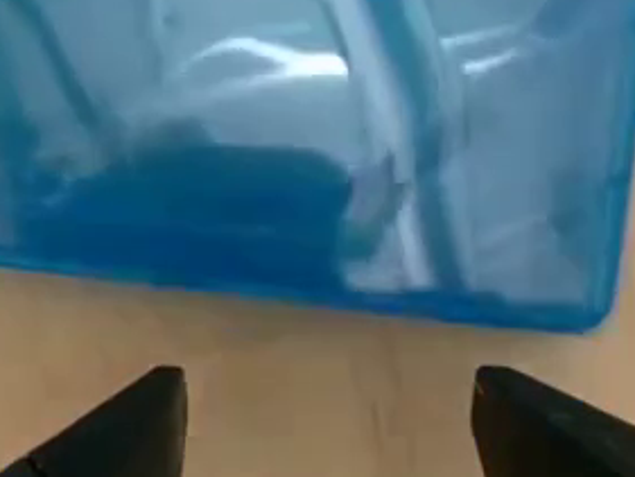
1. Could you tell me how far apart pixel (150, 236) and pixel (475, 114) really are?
Measured in 3D, the distance from pixel (150, 236) to pixel (475, 114) is 55 mm.
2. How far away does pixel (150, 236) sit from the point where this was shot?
The distance between the camera and pixel (150, 236) comes out to 113 mm.
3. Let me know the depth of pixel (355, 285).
Judging by eye, pixel (355, 285) is 118 mm from the camera.
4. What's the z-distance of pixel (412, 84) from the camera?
The camera depth at pixel (412, 84) is 119 mm.
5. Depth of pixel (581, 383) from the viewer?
Seen from the camera, pixel (581, 383) lies at a depth of 123 mm.
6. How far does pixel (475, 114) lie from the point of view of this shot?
Measured from the camera, pixel (475, 114) is 120 mm away.
